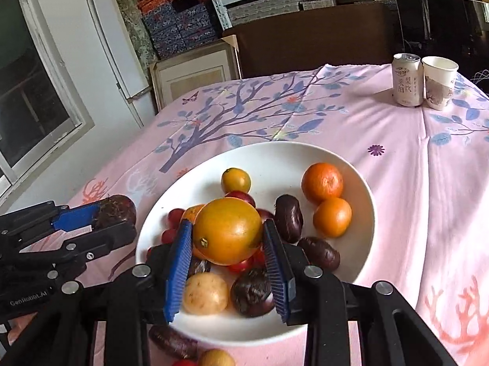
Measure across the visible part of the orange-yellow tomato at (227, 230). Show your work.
Actual span ≈ 3.5 cm
Edge pixels: (225, 265), (229, 197)
Apparent span = √((229 - 225)² + (265 - 197)²) = 68 px
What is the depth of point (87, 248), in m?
0.129
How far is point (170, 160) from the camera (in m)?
0.463
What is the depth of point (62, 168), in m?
1.110
